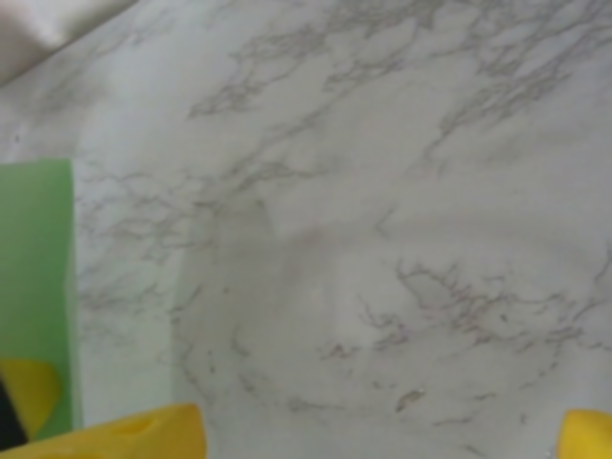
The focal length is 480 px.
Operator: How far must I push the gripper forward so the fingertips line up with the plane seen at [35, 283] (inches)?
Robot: That'd be 4.7 inches.
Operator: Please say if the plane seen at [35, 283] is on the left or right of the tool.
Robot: Pretty sure it's left.
